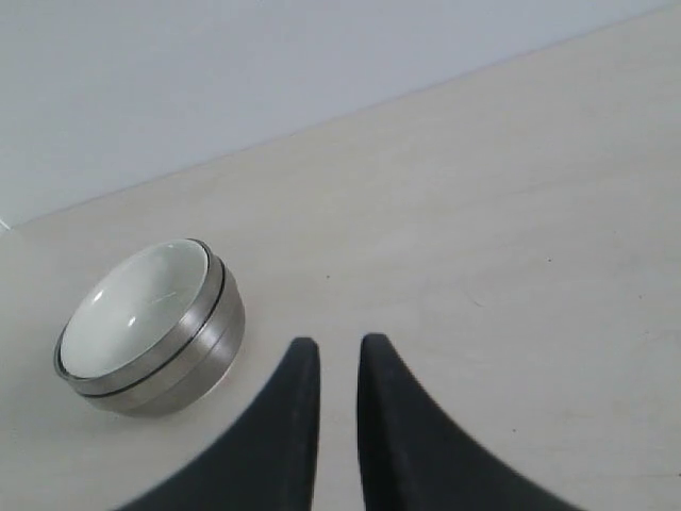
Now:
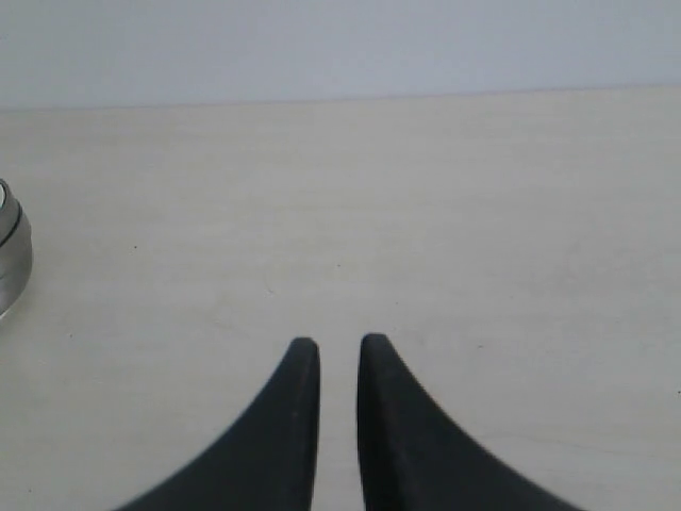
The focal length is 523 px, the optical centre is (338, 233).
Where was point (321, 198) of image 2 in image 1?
[507, 184]
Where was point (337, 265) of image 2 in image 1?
[546, 260]
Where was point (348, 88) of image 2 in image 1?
[507, 48]
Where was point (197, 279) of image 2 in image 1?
[394, 302]
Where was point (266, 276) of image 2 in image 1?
[466, 287]
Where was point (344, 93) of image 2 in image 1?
[503, 55]
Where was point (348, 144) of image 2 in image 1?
[522, 112]
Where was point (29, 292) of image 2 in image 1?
[247, 339]
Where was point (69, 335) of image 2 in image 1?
hidden
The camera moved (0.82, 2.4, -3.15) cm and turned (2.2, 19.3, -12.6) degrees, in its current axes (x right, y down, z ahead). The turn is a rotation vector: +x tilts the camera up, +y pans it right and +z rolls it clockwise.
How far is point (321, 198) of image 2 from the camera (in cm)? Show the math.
In image 1: (507, 184)
Lens distortion: small
Corrected for the turn = (507, 184) rotated by (-2.2, -19.3, 12.6) degrees = (330, 223)
Disparity in y = 223 - 198 = 25 px
Pixels from centre = 223 - 233 = -10 px
Depth = (focal length * move down - pixels from centre * move ahead) / disparity = (523 * 2.4 - (-10) * (-3.15)) / 25 = (1255.2 - 31.5) / 25 = 1223.7 / 25 = 48.9 cm
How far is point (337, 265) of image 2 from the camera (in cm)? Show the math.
In image 1: (546, 260)
Lens distortion: small
Corrected for the turn = (546, 260) rotated by (-2.2, -19.3, 12.6) degrees = (349, 301)
Disparity in y = 301 - 265 = 36 px
Pixels from centre = 301 - 233 = 68 px
Depth = (focal length * move down - pixels from centre * move ahead) / disparity = (523 * 2.4 - 68 * (-3.15)) / 36 = (1255.2 - (-214.2)) / 36 = 1469.4 / 36 = 40.8 cm
